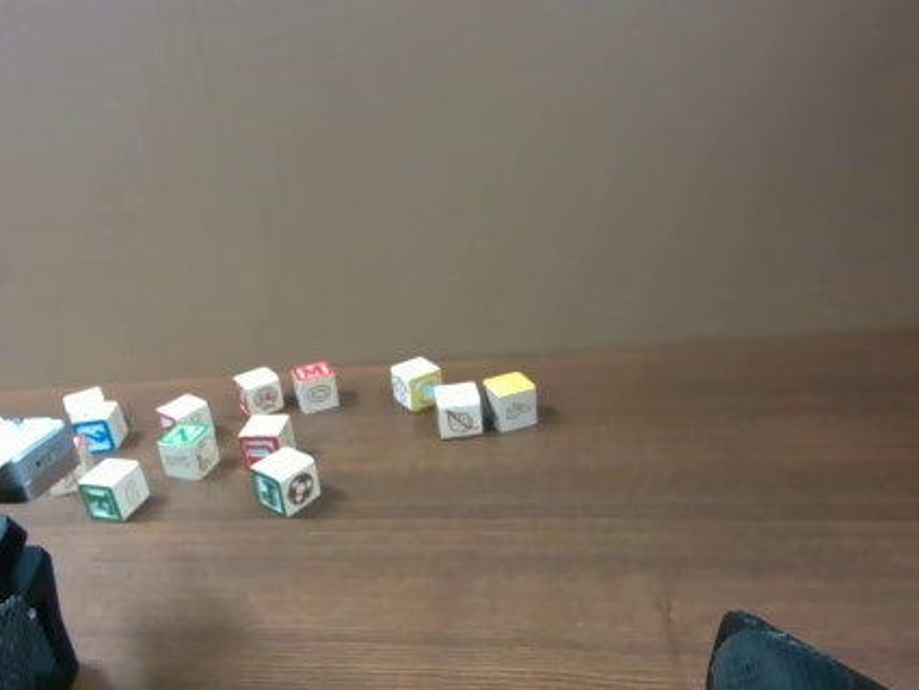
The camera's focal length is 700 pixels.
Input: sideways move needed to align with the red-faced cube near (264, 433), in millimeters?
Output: Left: 77 millimeters.
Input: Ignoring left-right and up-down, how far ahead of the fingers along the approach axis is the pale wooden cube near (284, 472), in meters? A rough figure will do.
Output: ~0.31 meters.
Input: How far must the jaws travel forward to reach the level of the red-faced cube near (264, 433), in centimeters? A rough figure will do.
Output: ~36 centimeters.
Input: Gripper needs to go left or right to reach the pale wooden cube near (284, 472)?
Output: Left.
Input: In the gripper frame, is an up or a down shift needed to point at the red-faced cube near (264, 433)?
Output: Down.
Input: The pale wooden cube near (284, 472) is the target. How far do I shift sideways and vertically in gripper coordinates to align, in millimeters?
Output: Left: 57 millimeters and down: 161 millimeters.
